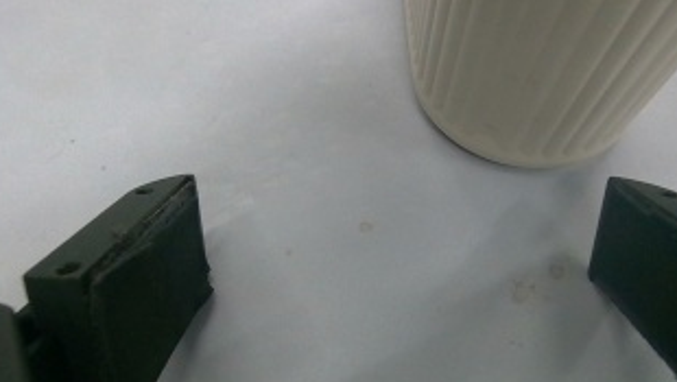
**Compared with the spot at pixel 53,29, is the spot at pixel 267,169 closer to the camera?**
yes

**What's the camera's distance to the ribbed cream pump bottle at 562,46? I need it in cm. Just the number.**
8.1

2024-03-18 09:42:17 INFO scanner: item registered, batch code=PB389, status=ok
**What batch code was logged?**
The logged batch code is PB389.

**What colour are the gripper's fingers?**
black

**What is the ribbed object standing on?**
a flat, pale surface

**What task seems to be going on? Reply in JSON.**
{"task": "reaching toward a ribbed object, possibly to grasp it"}

